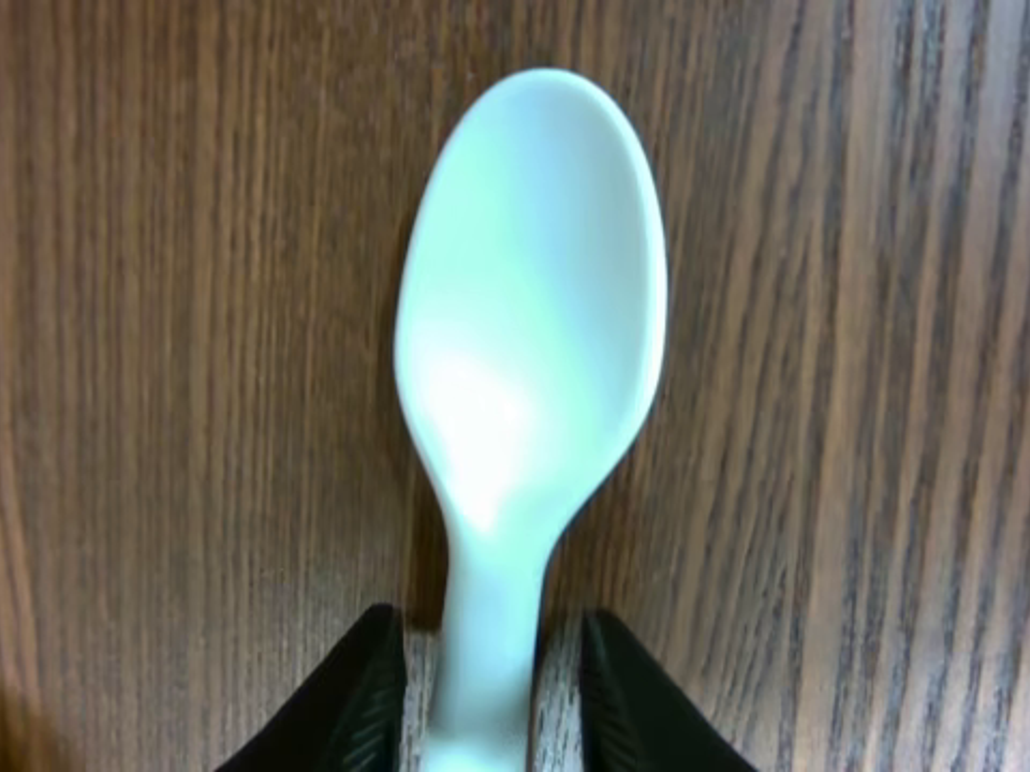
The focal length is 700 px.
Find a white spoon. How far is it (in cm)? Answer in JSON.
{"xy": [528, 346], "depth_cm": 8.8}
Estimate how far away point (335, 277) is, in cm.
10.0
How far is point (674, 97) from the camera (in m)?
0.09
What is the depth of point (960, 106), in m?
0.08
